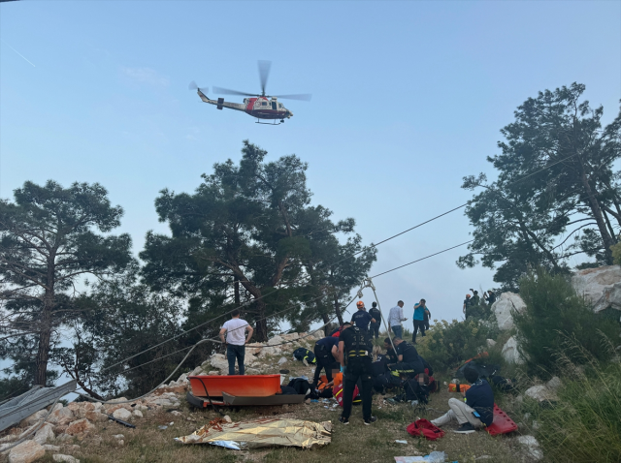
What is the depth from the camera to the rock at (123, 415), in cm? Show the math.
Edges: (113, 411), (131, 416)
True size across the line of sight ≈ 30.5 cm
Size in pixels = √((131 - 113)² + (416 - 411)²) = 19 px
Focal length ≈ 430 px
Distance = focal length · true size / size in pixels = 430 · 30.5 / 19 = 690.3 cm
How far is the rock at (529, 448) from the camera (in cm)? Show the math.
Edges: (522, 435), (539, 460)
True size across the line of sight ≈ 34.6 cm
Size in pixels = √((539 - 522)² + (460 - 435)²) = 30 px
Distance = focal length · true size / size in pixels = 430 · 34.6 / 30 = 495.9 cm
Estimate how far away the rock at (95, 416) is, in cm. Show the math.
Edges: (84, 416), (107, 416)
True size across the line of sight ≈ 36.7 cm
Size in pixels = 107 - 84 = 23 px
Distance = focal length · true size / size in pixels = 430 · 36.7 / 23 = 686.1 cm
